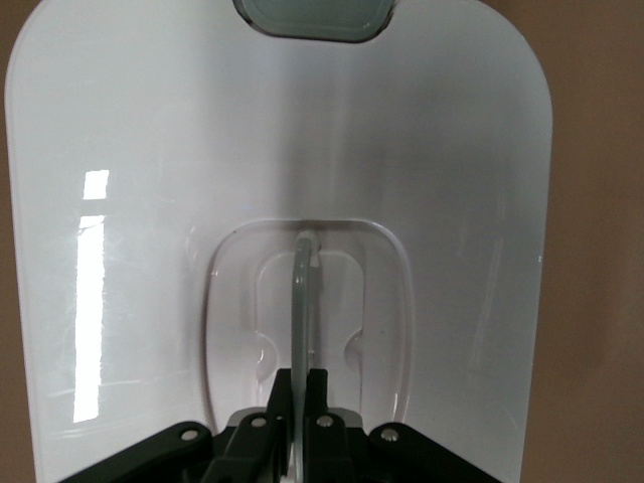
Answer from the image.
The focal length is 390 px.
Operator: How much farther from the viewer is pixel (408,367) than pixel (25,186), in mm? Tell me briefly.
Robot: By about 30 mm.
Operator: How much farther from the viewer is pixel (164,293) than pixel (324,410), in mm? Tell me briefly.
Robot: By about 32 mm.
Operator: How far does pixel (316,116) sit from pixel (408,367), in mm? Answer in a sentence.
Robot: I'd say 119 mm.
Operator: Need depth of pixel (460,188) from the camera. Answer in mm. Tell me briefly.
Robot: About 173 mm from the camera.
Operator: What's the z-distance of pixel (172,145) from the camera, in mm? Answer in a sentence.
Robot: I'd say 154 mm.
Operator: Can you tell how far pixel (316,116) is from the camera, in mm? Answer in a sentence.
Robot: Its depth is about 160 mm.
